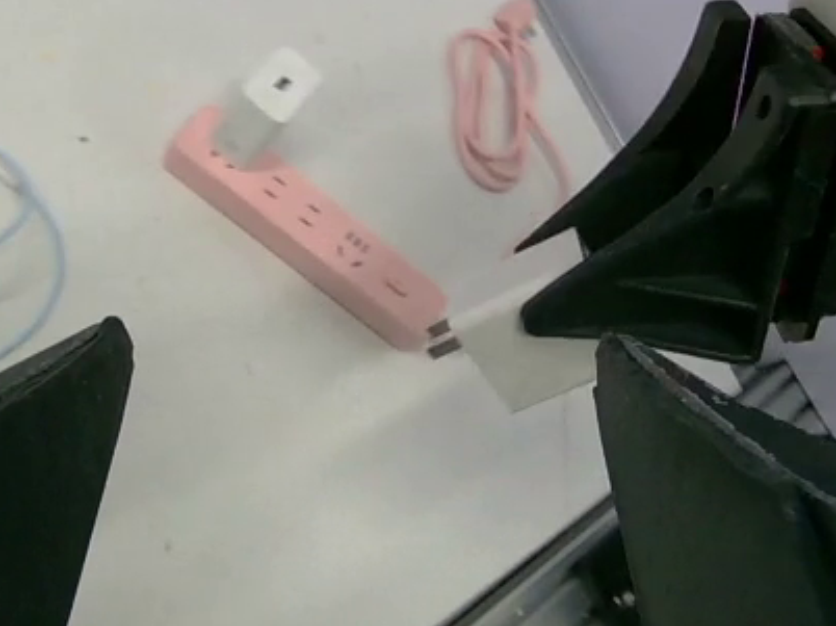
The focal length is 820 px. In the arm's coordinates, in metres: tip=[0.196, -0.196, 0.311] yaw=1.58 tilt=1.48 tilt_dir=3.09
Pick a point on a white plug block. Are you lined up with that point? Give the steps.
White plug block: pixel (269, 98)
Where the gripper would land if lowered vertically: (1, 590)
Gap right in the image ≈ 0.057 m
Gap up in the image ≈ 0.255 m
Image right, in the arm's axes = (cos(yaw), sin(yaw)) = (cos(1.58), sin(1.58)) = (-0.009, 1.000)
Image up, in the arm's axes = (-sin(yaw), cos(yaw)) = (-1.000, -0.009)
Move = gap right * image right + gap up * image up = 0.057 * (-0.009, 1.000) + 0.255 * (-1.000, -0.009) = (-0.256, 0.055) m
Target = tip + move = (0.196, -0.196) + (-0.256, 0.055) = (-0.060, -0.141) m
Distance to move = sqrt((-0.256)^2 + 0.055^2) = 0.262 m
Lined up (within 0.02 m)? 0.262 >= 0.02, so no
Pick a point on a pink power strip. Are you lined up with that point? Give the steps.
Pink power strip: pixel (310, 233)
Where the gripper would land if lowered vertically: (1, 590)
Gap right in the image ≈ 0.119 m
Gap up in the image ≈ 0.219 m
Image right, in the arm's axes = (cos(yaw), sin(yaw)) = (cos(1.58), sin(1.58)) = (-0.009, 1.000)
Image up, in the arm's axes = (-sin(yaw), cos(yaw)) = (-1.000, -0.009)
Move = gap right * image right + gap up * image up = 0.119 * (-0.009, 1.000) + 0.219 * (-1.000, -0.009) = (-0.220, 0.117) m
Target = tip + move = (0.196, -0.196) + (-0.220, 0.117) = (-0.024, -0.079) m
Distance to move = sqrt((-0.220)^2 + 0.117^2) = 0.249 m
Lined up (within 0.02 m)? 0.249 >= 0.02, so no
